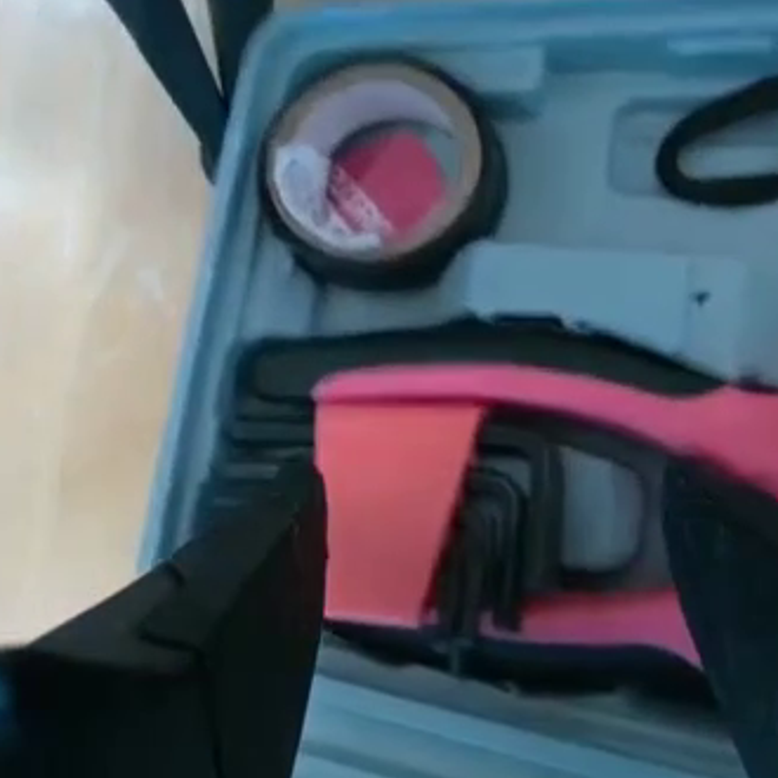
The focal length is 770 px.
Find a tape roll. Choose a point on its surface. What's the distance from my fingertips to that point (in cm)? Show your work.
Where the fingertips would meet: pixel (508, 511), depth: about 10.9 cm
Tape roll: pixel (371, 95), depth: about 14.3 cm
Ahead = object depth - fingertip depth = 14.3 - 10.9 = 3.4 cm
Right of the fingertips: about -2.2 cm
Down from the fingertips: about -7.2 cm
Distance = sqrt(ahead^2 + right^2 + down^2) = sqrt(3.4^2 + (-2.2)^2 + (-7.2)^2) = 8.3 cm
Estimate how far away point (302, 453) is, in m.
0.13
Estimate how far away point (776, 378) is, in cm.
12.3
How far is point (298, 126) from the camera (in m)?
0.14
